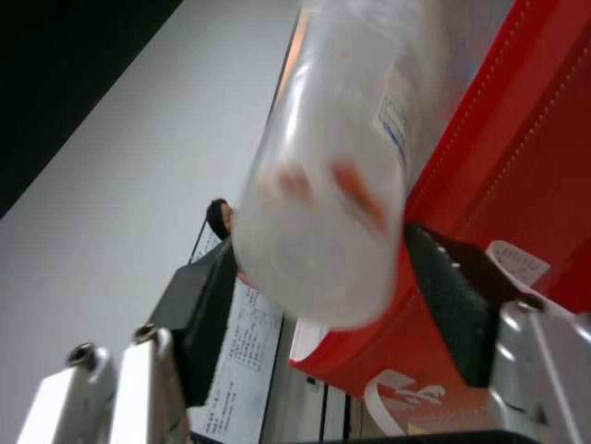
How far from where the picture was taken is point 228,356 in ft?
7.277
